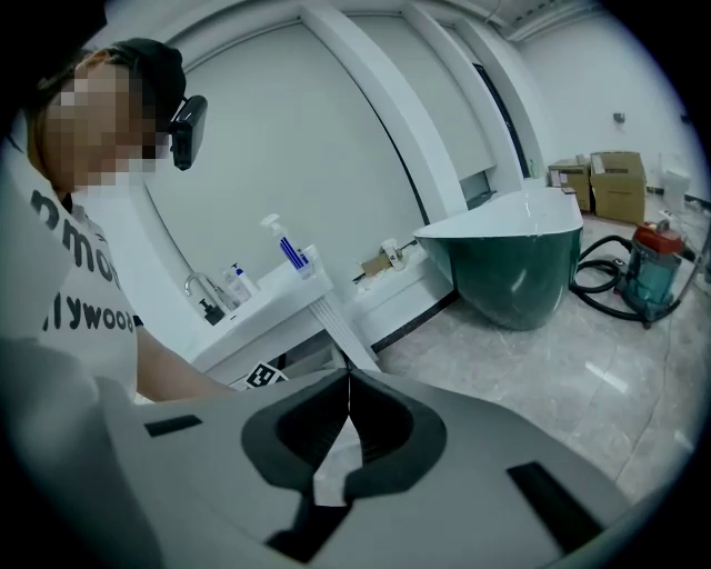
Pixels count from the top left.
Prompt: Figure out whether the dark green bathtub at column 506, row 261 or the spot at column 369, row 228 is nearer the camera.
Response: dark green bathtub at column 506, row 261

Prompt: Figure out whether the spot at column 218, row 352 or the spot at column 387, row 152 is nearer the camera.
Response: spot at column 218, row 352

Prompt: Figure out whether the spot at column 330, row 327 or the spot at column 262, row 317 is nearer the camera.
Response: spot at column 262, row 317

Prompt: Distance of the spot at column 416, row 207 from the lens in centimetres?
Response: 108.9

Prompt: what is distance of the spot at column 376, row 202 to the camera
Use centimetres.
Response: 100.9

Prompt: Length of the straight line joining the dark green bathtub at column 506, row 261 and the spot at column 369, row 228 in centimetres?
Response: 81.6

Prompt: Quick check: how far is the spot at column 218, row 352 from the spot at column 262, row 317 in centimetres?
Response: 16.7

